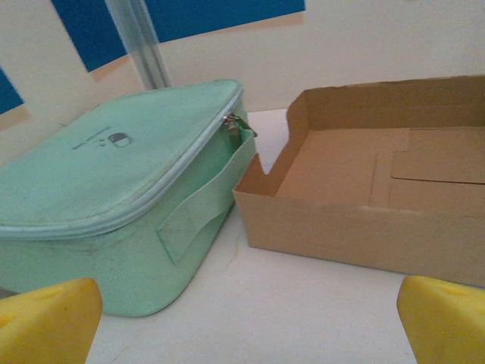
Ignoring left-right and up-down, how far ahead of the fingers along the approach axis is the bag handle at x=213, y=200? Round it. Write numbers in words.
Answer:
Five inches
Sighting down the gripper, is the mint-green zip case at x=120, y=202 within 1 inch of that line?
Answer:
Nope
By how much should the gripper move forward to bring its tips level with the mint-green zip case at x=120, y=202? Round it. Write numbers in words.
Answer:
Three inches
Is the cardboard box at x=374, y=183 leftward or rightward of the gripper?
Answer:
Right
